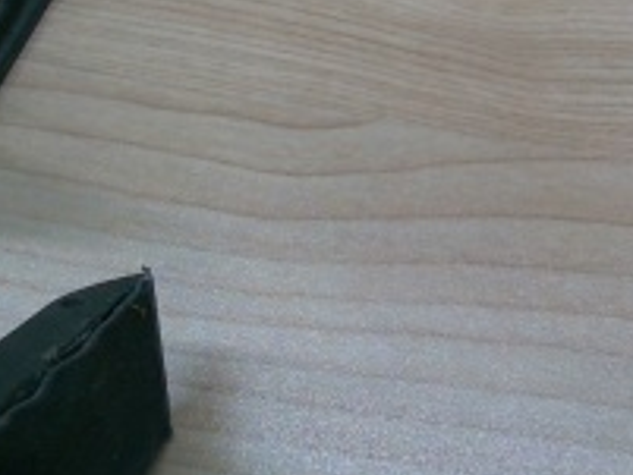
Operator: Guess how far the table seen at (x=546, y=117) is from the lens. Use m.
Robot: The depth is 0.119 m.
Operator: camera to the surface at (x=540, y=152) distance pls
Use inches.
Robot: I'd estimate 4.6 in.
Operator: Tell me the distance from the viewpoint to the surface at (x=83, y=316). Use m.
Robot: About 0.076 m from the camera.
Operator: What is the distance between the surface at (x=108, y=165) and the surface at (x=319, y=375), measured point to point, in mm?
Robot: 54 mm
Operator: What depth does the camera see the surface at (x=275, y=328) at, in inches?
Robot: Maybe 4.2 in.
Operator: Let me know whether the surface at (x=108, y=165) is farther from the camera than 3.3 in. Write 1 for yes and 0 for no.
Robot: 1
